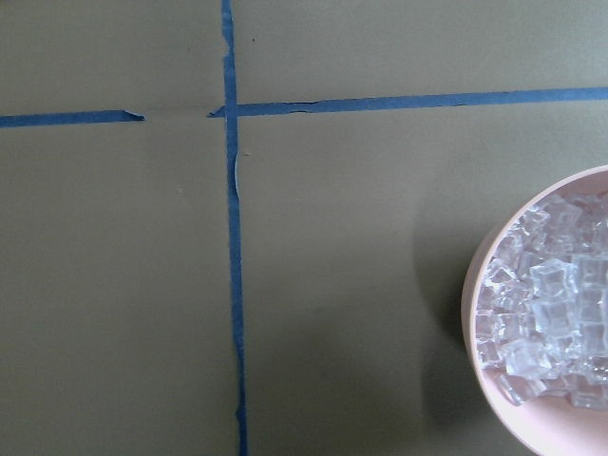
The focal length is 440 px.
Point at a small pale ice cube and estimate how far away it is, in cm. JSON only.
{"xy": [552, 275], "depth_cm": 31.8}
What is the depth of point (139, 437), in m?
0.382
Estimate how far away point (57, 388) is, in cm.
38.2
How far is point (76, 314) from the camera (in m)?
0.380
